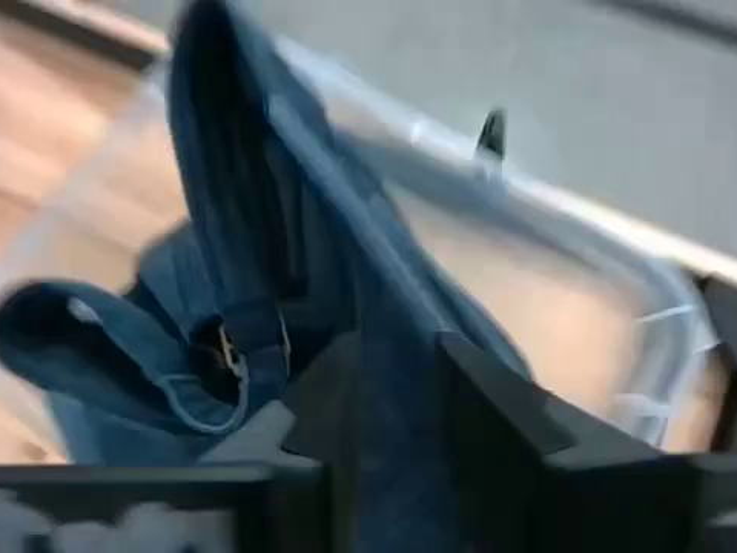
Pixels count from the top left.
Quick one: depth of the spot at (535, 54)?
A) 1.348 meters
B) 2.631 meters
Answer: A) 1.348 meters
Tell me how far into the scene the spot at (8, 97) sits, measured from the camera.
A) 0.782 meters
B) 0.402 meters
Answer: B) 0.402 meters
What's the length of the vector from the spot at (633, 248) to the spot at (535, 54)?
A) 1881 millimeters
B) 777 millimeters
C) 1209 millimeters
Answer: C) 1209 millimeters
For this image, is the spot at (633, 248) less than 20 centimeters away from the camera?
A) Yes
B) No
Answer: B) No
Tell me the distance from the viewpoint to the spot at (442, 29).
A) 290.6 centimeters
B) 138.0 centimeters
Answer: B) 138.0 centimeters
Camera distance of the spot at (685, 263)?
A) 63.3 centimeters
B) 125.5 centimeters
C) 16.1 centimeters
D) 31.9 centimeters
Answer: D) 31.9 centimeters
